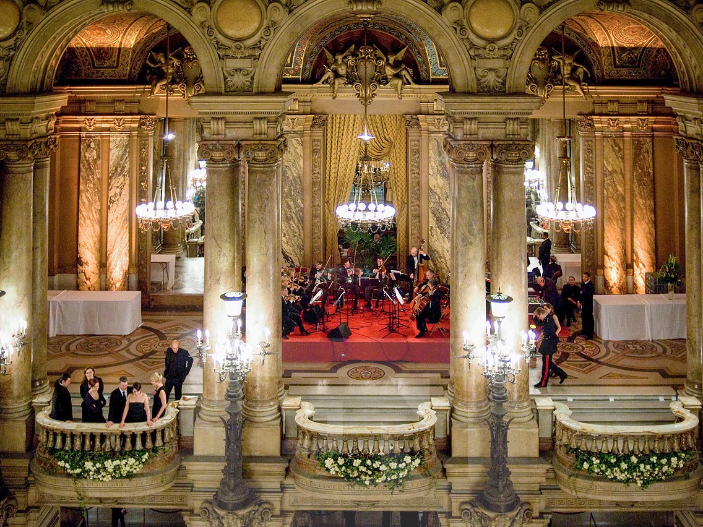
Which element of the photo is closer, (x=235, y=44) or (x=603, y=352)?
(x=235, y=44)

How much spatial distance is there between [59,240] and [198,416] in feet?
25.5

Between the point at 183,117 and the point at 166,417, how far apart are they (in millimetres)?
11291

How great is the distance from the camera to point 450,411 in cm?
1344

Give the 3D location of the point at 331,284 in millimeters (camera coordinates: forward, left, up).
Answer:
(19641, 428, -441)

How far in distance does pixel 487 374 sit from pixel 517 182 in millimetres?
2811

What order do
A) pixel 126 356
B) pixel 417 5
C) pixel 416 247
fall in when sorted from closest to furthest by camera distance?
pixel 417 5
pixel 126 356
pixel 416 247

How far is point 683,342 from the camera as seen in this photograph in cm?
1757

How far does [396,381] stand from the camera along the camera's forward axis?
15.3m

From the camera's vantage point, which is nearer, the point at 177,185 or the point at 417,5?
the point at 417,5

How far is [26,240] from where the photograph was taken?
44.6 feet

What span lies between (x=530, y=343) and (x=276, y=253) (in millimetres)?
3846

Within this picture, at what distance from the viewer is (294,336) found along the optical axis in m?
17.0

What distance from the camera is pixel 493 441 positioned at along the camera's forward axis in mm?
12405

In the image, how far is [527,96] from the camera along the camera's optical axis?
12.9 m

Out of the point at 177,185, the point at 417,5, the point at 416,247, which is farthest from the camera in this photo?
the point at 177,185

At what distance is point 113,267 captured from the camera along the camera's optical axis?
1960cm

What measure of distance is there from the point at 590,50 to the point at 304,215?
7097 millimetres

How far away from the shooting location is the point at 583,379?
15341 millimetres

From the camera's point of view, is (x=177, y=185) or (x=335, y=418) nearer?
(x=335, y=418)

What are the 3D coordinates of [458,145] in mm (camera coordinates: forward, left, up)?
(13061, -1520, 1678)

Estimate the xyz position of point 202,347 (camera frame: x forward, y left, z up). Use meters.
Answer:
(12.79, 2.07, -1.16)

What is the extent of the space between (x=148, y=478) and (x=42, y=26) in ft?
21.6
